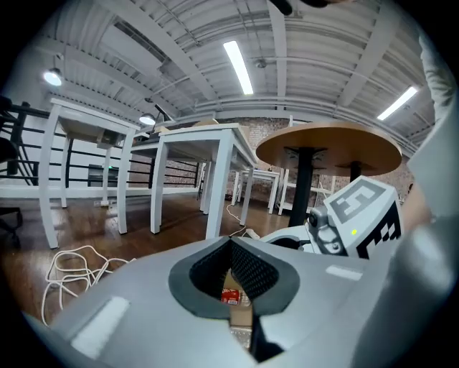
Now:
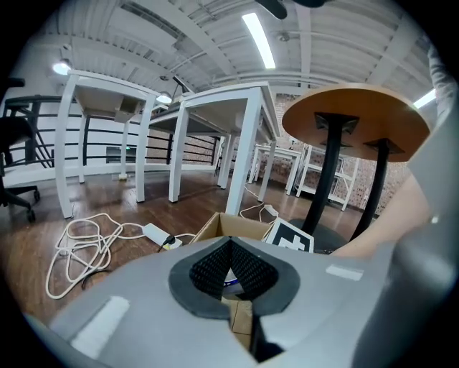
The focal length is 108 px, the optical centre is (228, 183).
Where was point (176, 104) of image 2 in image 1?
[157, 135]
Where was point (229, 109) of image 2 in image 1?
[206, 144]
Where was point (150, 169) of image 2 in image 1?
[133, 194]
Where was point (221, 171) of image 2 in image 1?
[203, 195]
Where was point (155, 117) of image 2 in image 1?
[136, 145]
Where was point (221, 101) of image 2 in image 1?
[197, 140]
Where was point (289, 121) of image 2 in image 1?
[262, 153]
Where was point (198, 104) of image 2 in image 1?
[175, 141]
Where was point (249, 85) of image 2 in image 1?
[221, 126]
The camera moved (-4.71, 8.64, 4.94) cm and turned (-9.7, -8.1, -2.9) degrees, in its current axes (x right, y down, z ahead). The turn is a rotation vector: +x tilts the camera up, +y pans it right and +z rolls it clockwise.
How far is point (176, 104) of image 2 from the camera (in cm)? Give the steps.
Match in image 1: (157, 135)
Lens distortion: too large to triangulate
Estimated depth: about 79.3 cm
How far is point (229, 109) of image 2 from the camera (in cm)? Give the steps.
Match in image 1: (206, 144)
Lens distortion: too large to triangulate
Estimated depth: about 57.7 cm
